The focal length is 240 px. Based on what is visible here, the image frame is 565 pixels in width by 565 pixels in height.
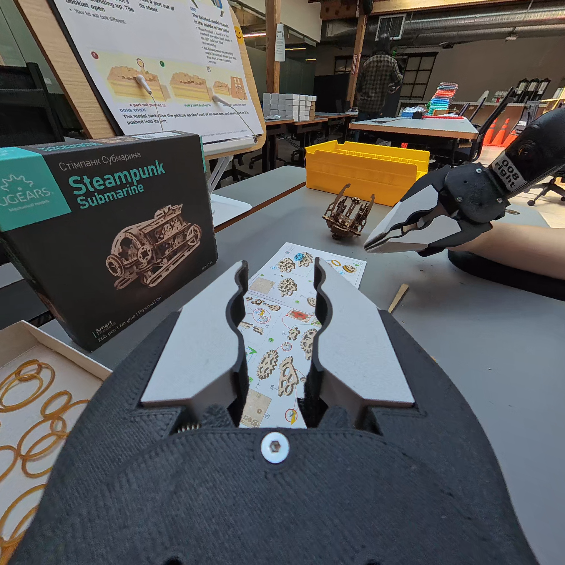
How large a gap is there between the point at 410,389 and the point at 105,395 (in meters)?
0.083

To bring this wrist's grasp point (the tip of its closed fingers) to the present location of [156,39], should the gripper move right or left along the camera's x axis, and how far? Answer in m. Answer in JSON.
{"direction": "left", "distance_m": 0.167}

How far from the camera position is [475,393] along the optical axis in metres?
0.218

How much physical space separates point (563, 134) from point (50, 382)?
0.471 m

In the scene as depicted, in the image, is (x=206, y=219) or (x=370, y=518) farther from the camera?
(x=206, y=219)

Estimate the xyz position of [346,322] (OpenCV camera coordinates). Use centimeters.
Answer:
(2.3, 1.5, 8.7)

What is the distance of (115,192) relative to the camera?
8.05 inches

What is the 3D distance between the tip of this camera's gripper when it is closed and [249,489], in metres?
0.121

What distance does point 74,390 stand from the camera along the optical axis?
0.670ft

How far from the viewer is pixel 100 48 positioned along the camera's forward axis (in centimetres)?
26.9

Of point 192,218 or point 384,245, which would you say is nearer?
point 384,245

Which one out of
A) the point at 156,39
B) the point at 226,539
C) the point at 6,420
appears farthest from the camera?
the point at 156,39

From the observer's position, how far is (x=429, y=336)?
0.881ft

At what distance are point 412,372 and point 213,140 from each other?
439 mm

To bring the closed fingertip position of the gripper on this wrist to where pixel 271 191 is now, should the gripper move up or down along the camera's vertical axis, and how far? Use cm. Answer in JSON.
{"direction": "up", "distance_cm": 23.5}

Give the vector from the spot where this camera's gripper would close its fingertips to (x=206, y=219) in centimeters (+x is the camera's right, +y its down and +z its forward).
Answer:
(-10.1, -6.9, 16.4)

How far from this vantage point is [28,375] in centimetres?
21.2

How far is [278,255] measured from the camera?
1.283ft

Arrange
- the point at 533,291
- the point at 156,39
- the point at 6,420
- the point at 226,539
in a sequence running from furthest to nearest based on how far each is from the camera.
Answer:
the point at 533,291 > the point at 156,39 > the point at 6,420 > the point at 226,539

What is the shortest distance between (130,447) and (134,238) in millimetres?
226

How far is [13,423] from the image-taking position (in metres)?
0.182

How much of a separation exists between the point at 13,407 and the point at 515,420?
0.414 meters

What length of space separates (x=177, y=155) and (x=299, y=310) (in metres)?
0.215

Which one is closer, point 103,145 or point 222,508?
point 222,508

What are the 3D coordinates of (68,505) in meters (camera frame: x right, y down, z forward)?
(-0.041, 0.043, 0.046)

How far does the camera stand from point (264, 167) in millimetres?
3223

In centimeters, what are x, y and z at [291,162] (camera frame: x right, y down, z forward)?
(16.2, -208.6, 413.5)
